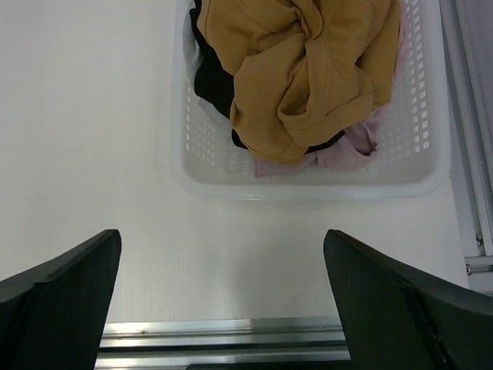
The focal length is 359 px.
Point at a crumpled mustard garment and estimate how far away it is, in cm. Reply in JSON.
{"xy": [295, 50], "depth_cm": 32.2}
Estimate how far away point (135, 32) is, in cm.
49.8
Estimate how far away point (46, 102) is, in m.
0.492
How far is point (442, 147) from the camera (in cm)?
33.3
